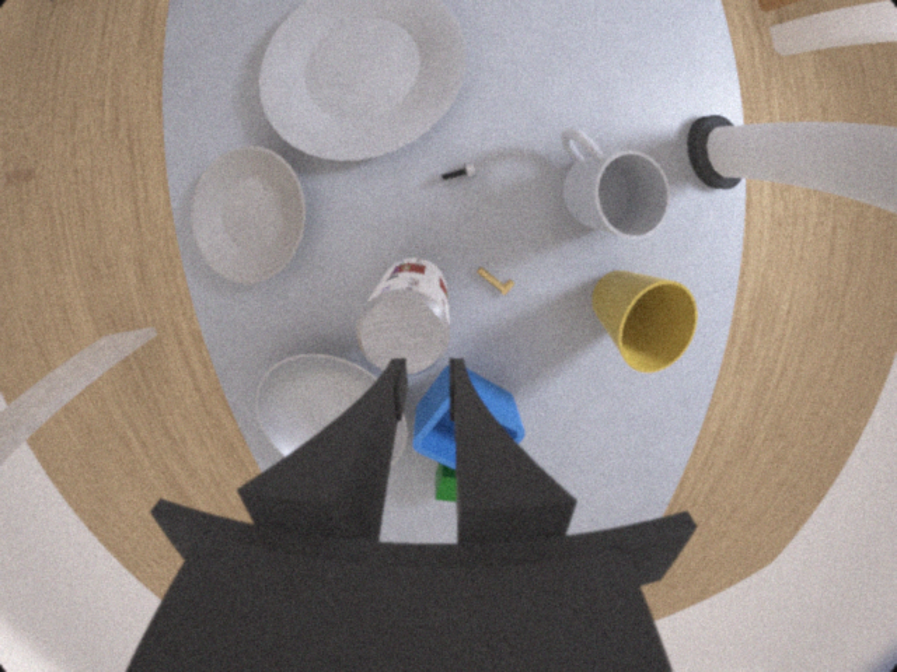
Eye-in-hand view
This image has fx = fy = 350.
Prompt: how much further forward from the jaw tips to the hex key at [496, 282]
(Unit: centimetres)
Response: ~20.1 centimetres

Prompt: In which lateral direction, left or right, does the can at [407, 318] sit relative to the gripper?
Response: Left

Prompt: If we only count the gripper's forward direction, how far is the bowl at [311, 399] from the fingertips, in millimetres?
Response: ~208 millimetres

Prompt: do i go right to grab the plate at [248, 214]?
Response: No

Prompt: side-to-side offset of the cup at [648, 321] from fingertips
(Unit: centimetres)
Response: Right by 22.5 centimetres

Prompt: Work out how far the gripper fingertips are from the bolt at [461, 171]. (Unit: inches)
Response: ~8.6 inches

